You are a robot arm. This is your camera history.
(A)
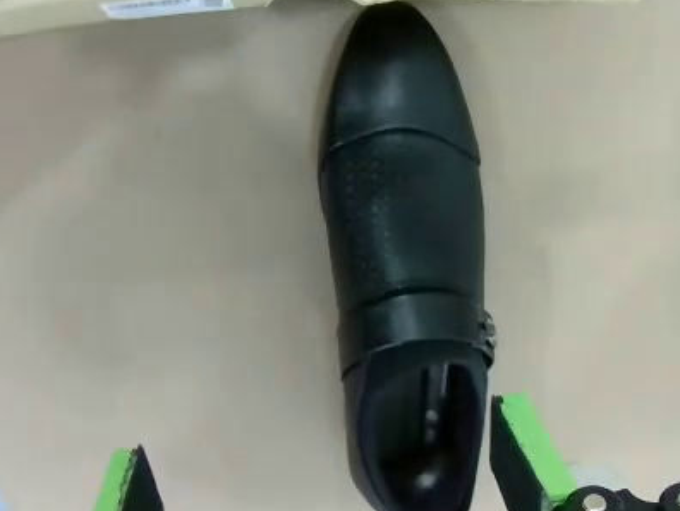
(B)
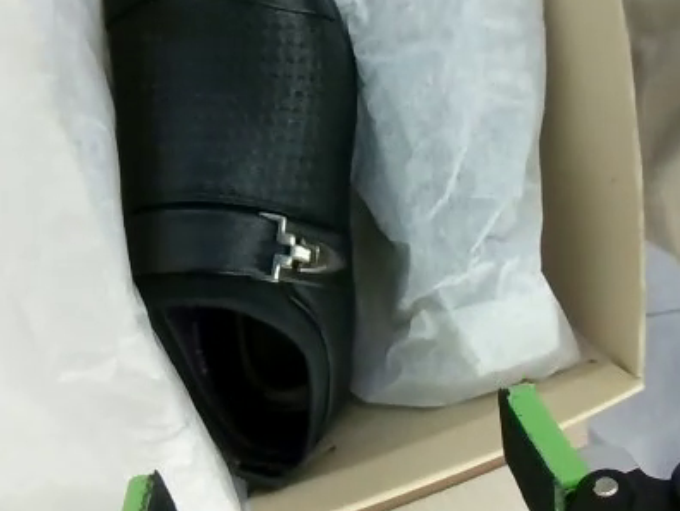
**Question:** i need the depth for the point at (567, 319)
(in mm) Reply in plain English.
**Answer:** Measured from the camera, the point at (567, 319) is 311 millimeters away.

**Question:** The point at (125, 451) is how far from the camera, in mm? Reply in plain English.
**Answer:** Along the camera's viewing axis, the point at (125, 451) is 238 millimeters out.

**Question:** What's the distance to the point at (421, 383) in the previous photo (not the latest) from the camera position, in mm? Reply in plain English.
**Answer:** Seen from the camera, the point at (421, 383) in the previous photo (not the latest) lies at a depth of 295 millimeters.

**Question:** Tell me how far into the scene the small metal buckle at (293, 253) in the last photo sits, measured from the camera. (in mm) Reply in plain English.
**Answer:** Looking through the camera, the small metal buckle at (293, 253) in the last photo is about 219 millimeters away.

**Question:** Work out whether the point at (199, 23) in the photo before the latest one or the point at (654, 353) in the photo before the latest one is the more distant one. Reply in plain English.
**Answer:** For the point at (199, 23) in the photo before the latest one versus the point at (654, 353) in the photo before the latest one, the deeper object is the point at (654, 353) in the photo before the latest one.

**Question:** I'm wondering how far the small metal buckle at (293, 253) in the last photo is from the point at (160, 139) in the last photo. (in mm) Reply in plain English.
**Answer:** The distance separating the point at (160, 139) in the last photo and the small metal buckle at (293, 253) in the last photo is roughly 62 millimeters.

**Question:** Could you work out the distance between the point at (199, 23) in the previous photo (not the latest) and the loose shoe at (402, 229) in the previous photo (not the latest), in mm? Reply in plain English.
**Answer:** As the crow flies, the point at (199, 23) in the previous photo (not the latest) to the loose shoe at (402, 229) in the previous photo (not the latest) is 146 millimeters.

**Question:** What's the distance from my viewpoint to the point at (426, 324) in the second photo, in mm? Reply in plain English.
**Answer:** Seen from the camera, the point at (426, 324) in the second photo lies at a depth of 268 millimeters.

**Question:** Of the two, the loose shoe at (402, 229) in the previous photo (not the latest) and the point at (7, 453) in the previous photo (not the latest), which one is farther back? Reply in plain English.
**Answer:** In terms of distance to the camera, between the loose shoe at (402, 229) in the previous photo (not the latest) and the point at (7, 453) in the previous photo (not the latest) the larger belongs to the point at (7, 453) in the previous photo (not the latest).

